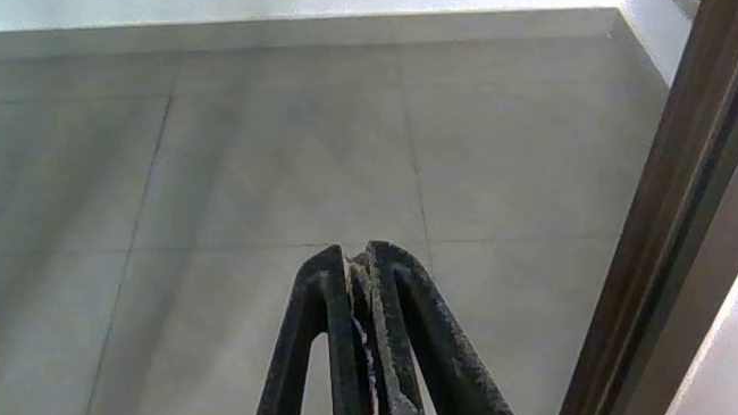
How much distance lies between the surface at <620, 151> and the surface at <164, 223>, point to point? Measure in cm. Use a full sentence. A string stretched from the surface at <620, 151> to the surface at <164, 223> would measure 103 cm.
Straight-line distance, the surface at <464, 88> to the surface at <200, 356>? Measure in cm. Use a full sentence. A string stretched from the surface at <464, 88> to the surface at <200, 356> would measure 101 cm.
Which has more distance from the camera: the surface at <589, 222> or the surface at <128, 59>? Use a full sentence. Comparing the surface at <589, 222> and the surface at <128, 59>, the more distant object is the surface at <128, 59>.
Which of these two is further from the camera: the surface at <620, 151>, the surface at <200, 356>? Use a full sentence. For the surface at <620, 151> versus the surface at <200, 356>, the deeper object is the surface at <620, 151>.
So how far away from us is the surface at <464, 88> in this picture? Measure in cm. Use a full sentence. From the lens, the surface at <464, 88> is about 191 cm away.
How far off is the surface at <164, 223> from whoever took this picture? Measure in cm. Use a full sentence. The surface at <164, 223> is at a depth of 152 cm.
In this picture, how far from the camera is the surface at <233, 355>? Measure in cm. Use a full sentence. The camera's distance to the surface at <233, 355> comes out to 128 cm.
